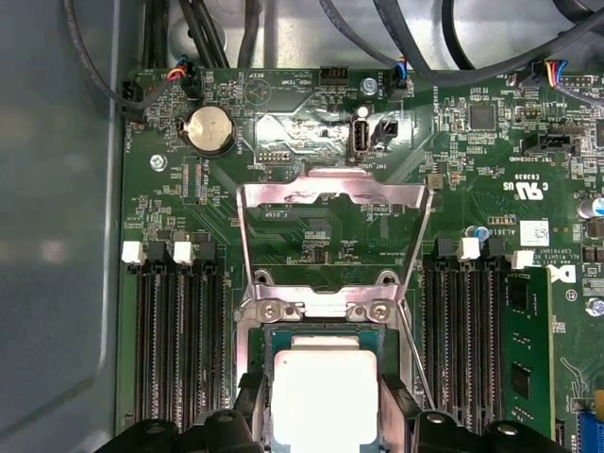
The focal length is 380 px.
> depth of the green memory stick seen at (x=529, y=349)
14.1 cm
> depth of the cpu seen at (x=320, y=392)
14.7 cm
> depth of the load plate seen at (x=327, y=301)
15.8 cm
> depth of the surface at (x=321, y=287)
16.4 cm
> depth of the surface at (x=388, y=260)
16.5 cm
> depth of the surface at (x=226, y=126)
16.3 cm
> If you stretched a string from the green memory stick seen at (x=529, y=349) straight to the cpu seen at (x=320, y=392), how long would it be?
8.2 cm
